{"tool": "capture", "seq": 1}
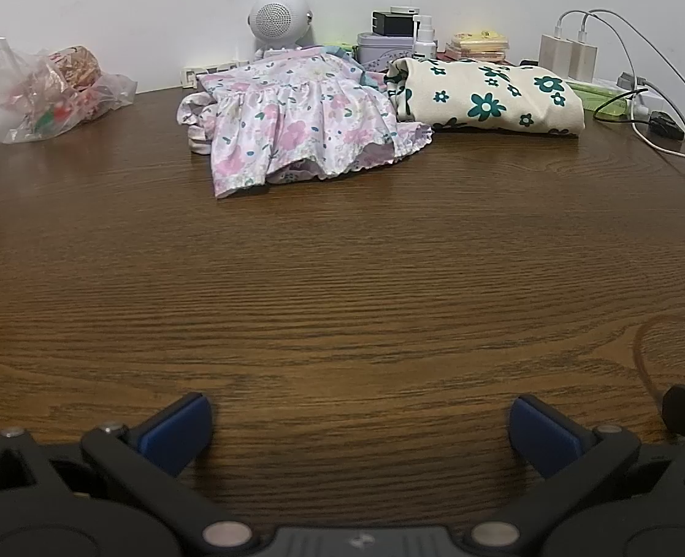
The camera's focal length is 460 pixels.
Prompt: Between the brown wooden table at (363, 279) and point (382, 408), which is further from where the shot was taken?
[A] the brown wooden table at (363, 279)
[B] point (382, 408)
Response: A

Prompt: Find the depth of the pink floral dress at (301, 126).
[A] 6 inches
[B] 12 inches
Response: B

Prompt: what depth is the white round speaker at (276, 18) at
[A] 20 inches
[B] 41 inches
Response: A

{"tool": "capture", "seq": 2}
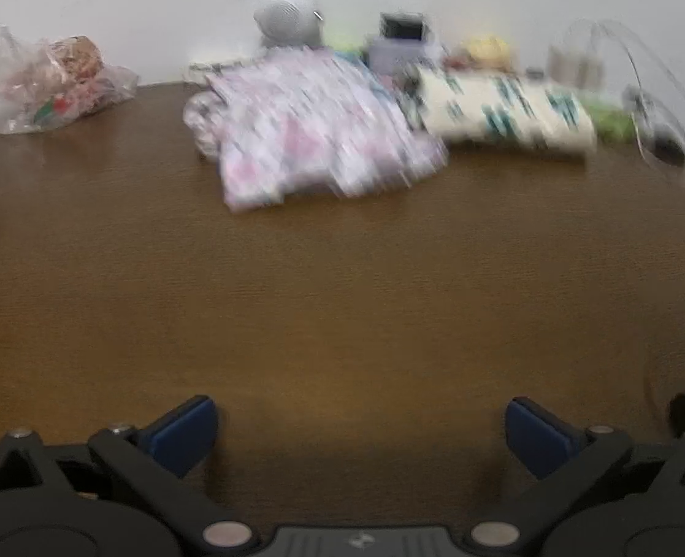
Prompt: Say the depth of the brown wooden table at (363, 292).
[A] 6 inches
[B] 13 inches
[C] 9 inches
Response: C

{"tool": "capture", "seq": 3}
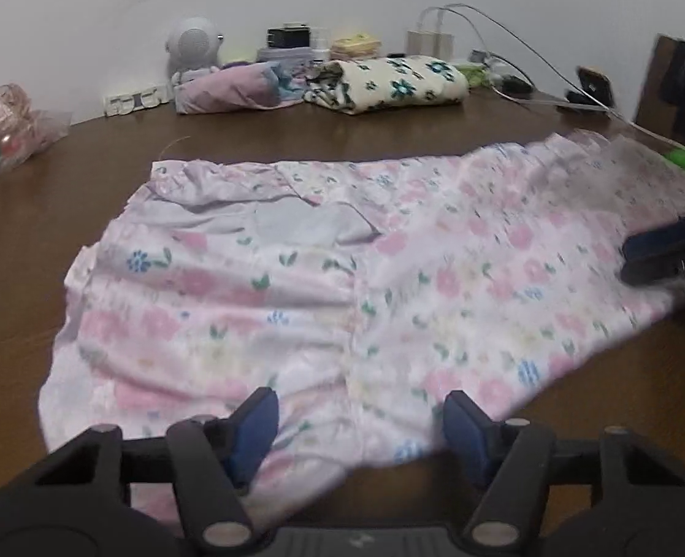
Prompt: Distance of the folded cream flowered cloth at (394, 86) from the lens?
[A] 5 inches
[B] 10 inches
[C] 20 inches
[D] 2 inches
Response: C

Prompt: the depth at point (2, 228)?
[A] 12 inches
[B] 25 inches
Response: A

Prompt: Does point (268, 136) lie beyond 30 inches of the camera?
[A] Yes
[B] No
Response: B

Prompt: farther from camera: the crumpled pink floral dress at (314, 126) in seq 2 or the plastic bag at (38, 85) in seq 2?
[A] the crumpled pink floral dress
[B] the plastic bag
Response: B

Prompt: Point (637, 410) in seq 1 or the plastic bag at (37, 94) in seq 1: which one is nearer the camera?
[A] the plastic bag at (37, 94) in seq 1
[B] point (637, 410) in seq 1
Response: B

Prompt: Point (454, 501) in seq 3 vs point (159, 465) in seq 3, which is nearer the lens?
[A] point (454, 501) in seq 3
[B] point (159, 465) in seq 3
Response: B

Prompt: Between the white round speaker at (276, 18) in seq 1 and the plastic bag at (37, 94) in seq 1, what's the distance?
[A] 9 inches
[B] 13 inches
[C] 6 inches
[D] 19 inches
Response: B

